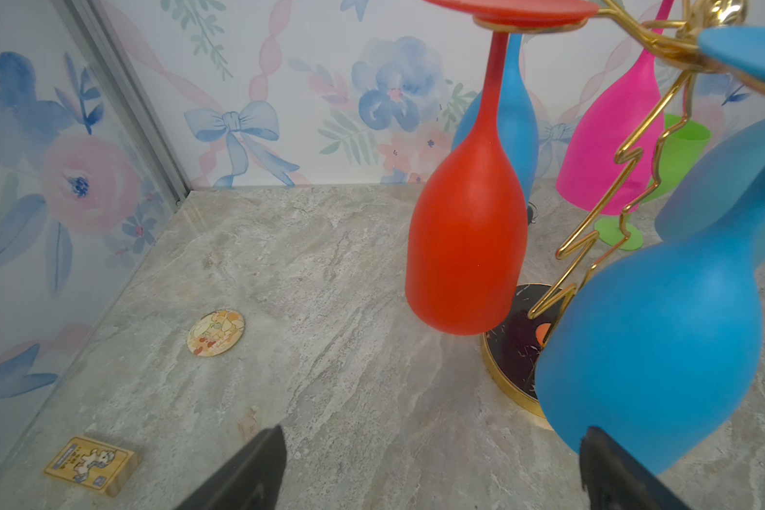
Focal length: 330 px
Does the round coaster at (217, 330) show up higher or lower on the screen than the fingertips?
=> Higher
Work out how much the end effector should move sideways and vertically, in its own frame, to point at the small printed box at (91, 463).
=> 281 mm to the left and 176 mm down
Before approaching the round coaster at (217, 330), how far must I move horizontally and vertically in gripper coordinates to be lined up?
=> 239 mm to the left and 146 mm down
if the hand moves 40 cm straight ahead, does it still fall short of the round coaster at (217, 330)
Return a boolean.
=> False
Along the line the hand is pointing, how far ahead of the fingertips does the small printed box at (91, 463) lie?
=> 113 mm
